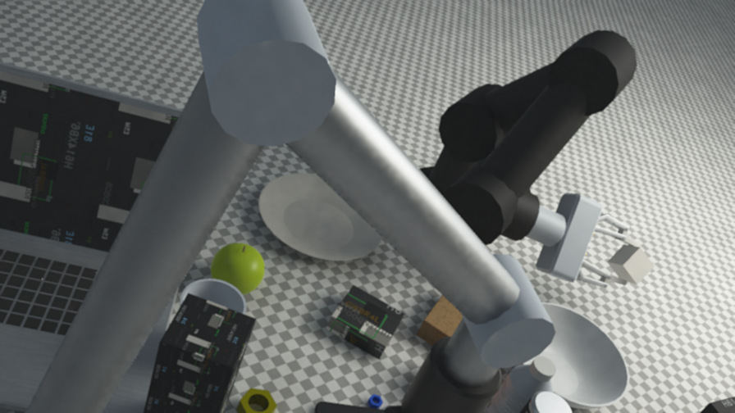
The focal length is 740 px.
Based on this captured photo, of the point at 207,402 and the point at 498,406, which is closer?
the point at 207,402

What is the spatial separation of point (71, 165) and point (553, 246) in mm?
692

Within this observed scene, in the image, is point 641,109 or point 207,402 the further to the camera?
point 641,109

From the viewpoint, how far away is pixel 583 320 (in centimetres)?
112.7

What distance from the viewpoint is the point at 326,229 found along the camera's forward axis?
3.832ft

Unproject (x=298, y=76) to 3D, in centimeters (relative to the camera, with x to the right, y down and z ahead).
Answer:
(-3.3, -6.2, 35.3)

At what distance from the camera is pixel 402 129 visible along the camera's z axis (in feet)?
4.861

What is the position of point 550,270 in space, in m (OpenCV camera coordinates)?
(0.275, 0.097, 1.118)

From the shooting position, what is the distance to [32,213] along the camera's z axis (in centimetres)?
93.7

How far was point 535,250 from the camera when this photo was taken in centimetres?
131.2

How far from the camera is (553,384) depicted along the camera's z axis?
42.04 inches

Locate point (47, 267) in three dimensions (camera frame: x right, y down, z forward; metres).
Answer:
(-0.400, 0.076, 0.927)

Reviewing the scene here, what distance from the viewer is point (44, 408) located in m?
0.504

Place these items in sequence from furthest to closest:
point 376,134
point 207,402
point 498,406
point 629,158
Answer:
point 629,158 > point 498,406 > point 207,402 > point 376,134

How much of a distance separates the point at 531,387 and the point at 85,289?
565 mm

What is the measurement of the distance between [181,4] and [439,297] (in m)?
0.882

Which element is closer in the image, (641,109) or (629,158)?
(629,158)

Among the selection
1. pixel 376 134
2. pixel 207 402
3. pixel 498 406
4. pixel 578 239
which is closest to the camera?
pixel 376 134

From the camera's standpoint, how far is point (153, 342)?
89.4 centimetres

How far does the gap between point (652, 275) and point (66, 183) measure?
101.8 centimetres

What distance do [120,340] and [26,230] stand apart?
560 mm

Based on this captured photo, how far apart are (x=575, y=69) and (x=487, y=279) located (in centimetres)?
61.3

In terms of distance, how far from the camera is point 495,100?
115.9 centimetres
